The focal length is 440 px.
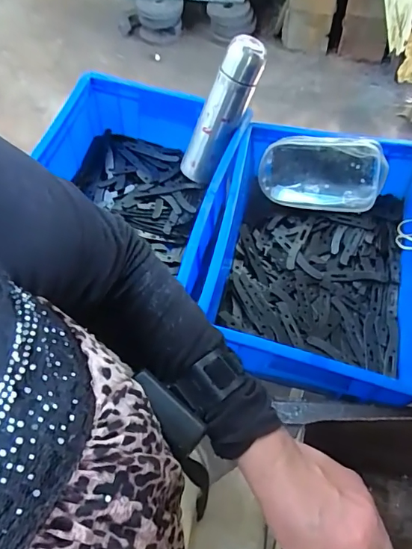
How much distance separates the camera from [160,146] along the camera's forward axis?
2.769 ft

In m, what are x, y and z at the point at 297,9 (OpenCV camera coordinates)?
(0.390, -1.099, 1.846)

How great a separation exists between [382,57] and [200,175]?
1530mm

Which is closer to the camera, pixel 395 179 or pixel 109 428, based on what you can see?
pixel 109 428

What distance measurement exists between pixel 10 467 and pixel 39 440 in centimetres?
1.5

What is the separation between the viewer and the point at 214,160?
0.751 m

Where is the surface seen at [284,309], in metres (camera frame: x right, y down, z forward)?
(0.120, 0.053, 0.647)

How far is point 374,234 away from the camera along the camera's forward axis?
71.0cm

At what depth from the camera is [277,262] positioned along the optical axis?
695 mm

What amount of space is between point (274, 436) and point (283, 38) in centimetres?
195.8

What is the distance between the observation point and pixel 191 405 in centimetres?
33.4

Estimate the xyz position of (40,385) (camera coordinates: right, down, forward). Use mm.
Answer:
(-74, 51, 204)

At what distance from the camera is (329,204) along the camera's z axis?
71.9 centimetres

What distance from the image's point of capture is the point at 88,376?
0.225 metres

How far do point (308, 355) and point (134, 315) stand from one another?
9.84 inches

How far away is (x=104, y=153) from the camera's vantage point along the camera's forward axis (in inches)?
32.79

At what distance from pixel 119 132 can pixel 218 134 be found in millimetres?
220

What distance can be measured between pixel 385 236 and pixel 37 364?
2.085 ft

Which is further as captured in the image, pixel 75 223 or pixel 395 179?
pixel 395 179

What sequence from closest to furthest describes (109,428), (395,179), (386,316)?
(109,428)
(386,316)
(395,179)

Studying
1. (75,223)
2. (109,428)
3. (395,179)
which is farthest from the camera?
(395,179)

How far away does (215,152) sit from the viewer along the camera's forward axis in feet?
2.449
